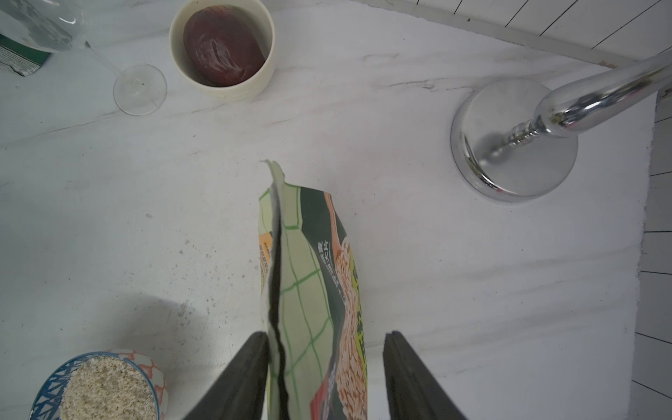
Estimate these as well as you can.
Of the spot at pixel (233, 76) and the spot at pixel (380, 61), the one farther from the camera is the spot at pixel (380, 61).
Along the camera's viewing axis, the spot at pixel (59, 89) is 308 millimetres out.
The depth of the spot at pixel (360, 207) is 298 millimetres.
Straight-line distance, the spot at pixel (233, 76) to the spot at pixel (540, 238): 413 millimetres.
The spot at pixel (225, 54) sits 251 millimetres from the camera.
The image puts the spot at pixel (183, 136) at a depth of 304 millimetres.
